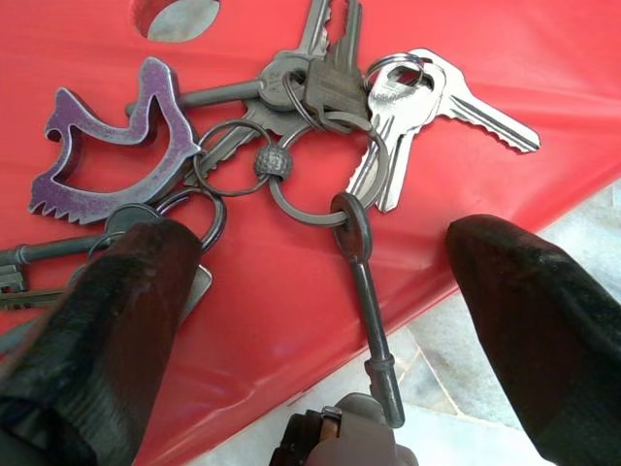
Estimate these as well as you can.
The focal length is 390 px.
i need the depth for the spot at pixel (x=77, y=118)
(in millimetres) A rough figure will do. Don't use digits.
one hundred twelve millimetres
i need the depth for the spot at pixel (x=501, y=426)
(in millimetres) A rough figure will do. Don't use digits.
five hundred forty-six millimetres
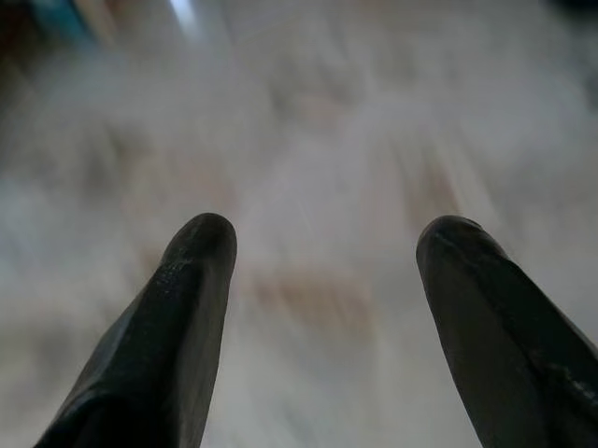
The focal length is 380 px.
i need the depth for the spot at pixel (x=249, y=285)
(in millimetres) A rough figure will do. Don't use digits.
eight hundred forty-four millimetres
i need the depth for the spot at pixel (x=553, y=101)
(in millimetres) A rough figure will do. Don't use digits.
nine hundred forty-three millimetres
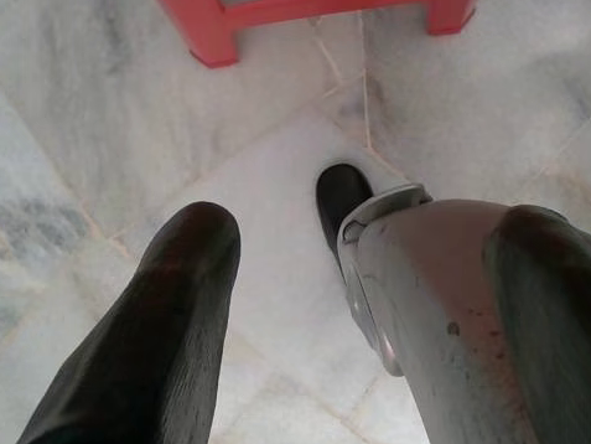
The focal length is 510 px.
i need the depth for the spot at pixel (x=342, y=94)
(in millimetres) A rough figure will do. Don't use digits.
six hundred five millimetres
i need the depth for the spot at pixel (x=6, y=22)
(in millimetres) A rough figure will do. Don't use digits.
six hundred forty-two millimetres
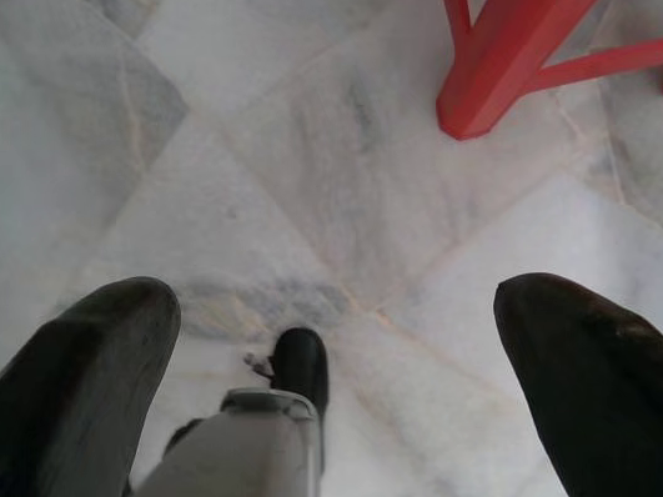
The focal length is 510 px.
i need the depth for the spot at pixel (x=249, y=282)
(in millimetres) A rough figure will do. Don't use digits.
six hundred forty-eight millimetres
i need the depth for the spot at pixel (x=327, y=28)
(in millimetres) A rough figure will do. Don't use digits.
six hundred eighty-two millimetres
